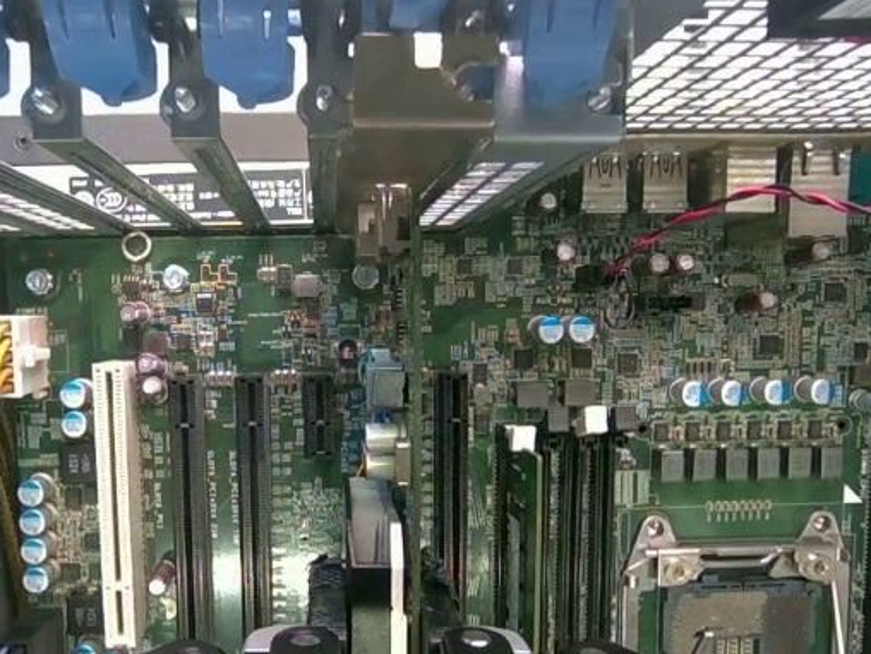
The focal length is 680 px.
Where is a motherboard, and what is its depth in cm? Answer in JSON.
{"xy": [643, 438], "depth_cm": 21.5}
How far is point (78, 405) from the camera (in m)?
0.20
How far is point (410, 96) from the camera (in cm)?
9.8
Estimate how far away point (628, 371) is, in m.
0.21
